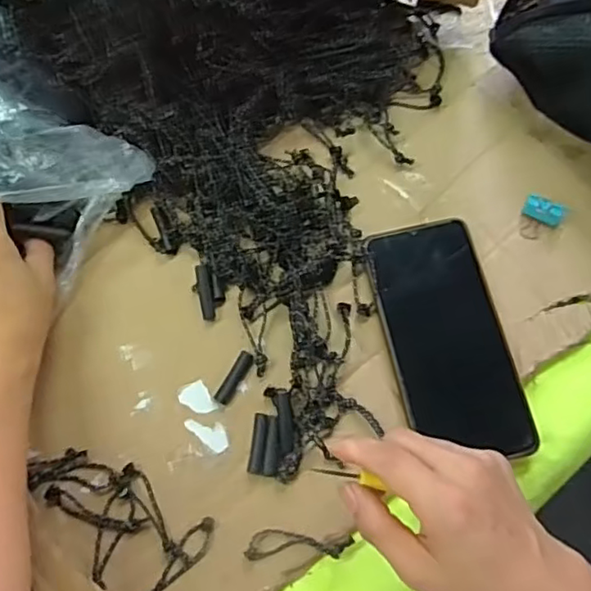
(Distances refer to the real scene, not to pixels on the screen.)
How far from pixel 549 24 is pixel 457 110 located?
86 mm

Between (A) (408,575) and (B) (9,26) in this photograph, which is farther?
(B) (9,26)

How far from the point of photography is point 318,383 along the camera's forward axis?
1.304 feet

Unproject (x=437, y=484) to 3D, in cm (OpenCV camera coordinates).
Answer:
(6.6, 8.7, 28.6)

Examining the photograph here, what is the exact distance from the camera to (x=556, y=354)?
409 mm

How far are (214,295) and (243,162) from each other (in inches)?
3.67

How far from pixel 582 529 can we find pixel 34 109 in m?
1.141

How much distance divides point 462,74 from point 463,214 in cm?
12.3

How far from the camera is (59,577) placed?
0.349 m

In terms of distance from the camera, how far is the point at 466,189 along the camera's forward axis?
44.7cm

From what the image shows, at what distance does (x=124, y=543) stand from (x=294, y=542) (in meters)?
0.104

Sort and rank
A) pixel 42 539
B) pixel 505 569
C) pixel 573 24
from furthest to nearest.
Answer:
pixel 573 24
pixel 42 539
pixel 505 569

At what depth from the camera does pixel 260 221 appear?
0.420 m

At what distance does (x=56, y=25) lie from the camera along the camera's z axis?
423mm

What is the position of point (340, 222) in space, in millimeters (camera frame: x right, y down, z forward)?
(32, -52, 429)

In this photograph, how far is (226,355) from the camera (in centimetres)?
41.0

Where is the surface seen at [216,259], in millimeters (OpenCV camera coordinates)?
(-55, -26, 422)

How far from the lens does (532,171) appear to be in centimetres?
44.7

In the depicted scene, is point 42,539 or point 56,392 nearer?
point 42,539

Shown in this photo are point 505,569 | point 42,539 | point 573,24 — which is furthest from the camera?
point 573,24

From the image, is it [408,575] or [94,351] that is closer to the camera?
[408,575]

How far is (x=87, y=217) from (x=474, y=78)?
1.027ft

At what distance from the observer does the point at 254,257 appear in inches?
16.56
